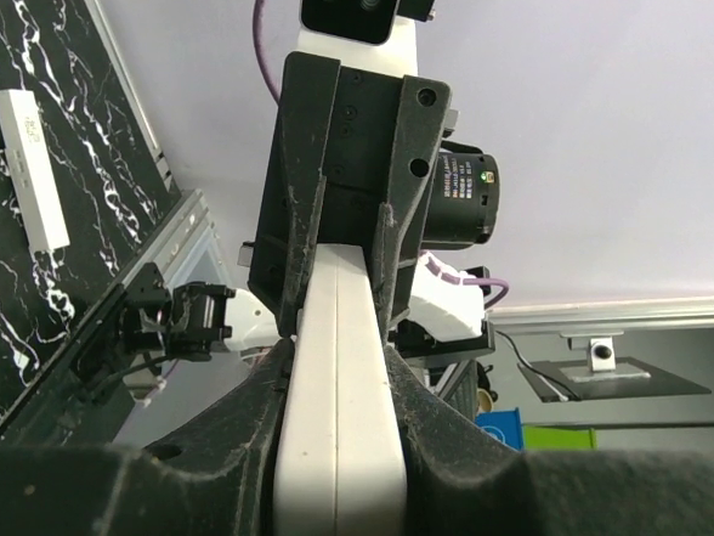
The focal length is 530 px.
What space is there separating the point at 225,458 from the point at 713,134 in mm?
815

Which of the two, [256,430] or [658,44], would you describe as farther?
[658,44]

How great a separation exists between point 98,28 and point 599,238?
757 millimetres

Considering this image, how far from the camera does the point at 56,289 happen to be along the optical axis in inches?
21.19

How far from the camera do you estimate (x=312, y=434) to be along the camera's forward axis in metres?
0.078

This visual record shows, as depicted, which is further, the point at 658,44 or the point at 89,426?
the point at 658,44

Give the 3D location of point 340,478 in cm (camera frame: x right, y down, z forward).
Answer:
(-0.2, 2.9, 7.1)

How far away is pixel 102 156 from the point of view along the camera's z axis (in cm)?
63.1

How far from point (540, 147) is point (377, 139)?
572 mm

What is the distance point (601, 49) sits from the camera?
0.644 m

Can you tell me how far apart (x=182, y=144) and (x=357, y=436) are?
80.4cm

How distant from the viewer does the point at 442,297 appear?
48.0 centimetres

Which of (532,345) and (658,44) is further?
(532,345)

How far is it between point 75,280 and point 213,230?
0.338 meters

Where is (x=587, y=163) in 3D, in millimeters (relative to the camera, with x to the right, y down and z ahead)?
(321, -145, 739)

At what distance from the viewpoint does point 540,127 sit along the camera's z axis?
715 mm

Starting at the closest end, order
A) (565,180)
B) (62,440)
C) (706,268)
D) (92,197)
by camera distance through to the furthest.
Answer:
1. (62,440)
2. (92,197)
3. (565,180)
4. (706,268)

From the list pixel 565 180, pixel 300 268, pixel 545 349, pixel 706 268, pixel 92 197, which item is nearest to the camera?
pixel 300 268

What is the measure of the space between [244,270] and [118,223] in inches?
12.24

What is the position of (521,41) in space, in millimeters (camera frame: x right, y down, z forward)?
(202, -277, 651)

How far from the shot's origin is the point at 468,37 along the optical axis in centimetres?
65.5

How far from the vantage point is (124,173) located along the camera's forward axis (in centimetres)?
67.2

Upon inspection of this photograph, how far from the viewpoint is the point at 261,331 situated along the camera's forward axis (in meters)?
0.598
